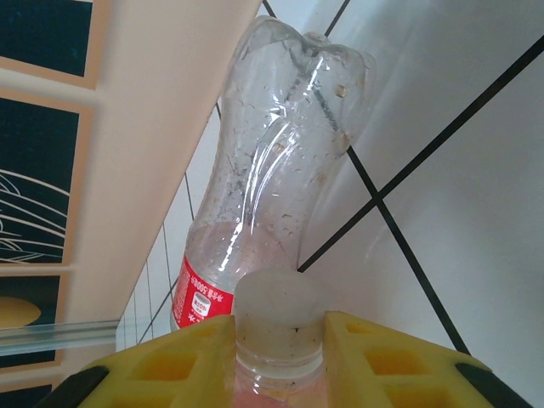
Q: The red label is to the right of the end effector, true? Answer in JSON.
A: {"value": false}
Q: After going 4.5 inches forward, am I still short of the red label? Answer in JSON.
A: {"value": false}
